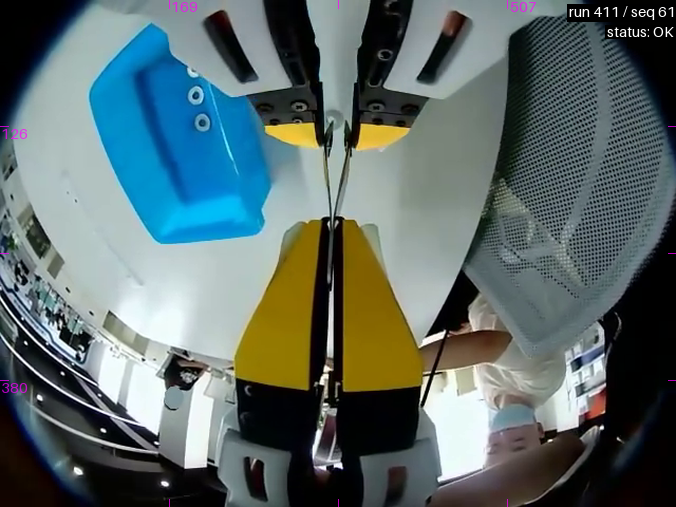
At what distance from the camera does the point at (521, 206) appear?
16.2 centimetres
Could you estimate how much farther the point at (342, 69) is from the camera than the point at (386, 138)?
2.5 centimetres
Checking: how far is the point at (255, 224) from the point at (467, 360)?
52.0 centimetres
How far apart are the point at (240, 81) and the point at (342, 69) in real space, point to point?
9.6 centimetres
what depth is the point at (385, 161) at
16.2 centimetres
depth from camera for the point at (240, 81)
5.0 centimetres
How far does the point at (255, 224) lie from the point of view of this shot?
14.4 centimetres
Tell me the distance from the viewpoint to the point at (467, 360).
40.1 centimetres
